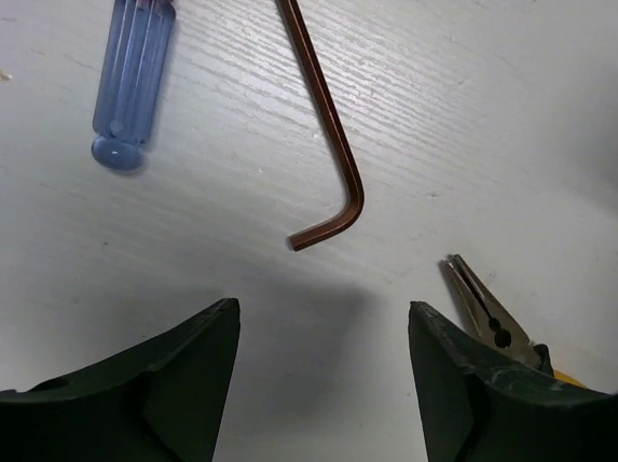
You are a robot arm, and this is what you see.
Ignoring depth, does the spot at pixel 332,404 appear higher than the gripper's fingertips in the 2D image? No.
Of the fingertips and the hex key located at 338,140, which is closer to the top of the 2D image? The hex key located at 338,140.
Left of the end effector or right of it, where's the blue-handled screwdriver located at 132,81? Left.
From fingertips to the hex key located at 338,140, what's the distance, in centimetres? 6.3 cm.
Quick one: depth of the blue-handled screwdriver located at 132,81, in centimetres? 13.4 cm.
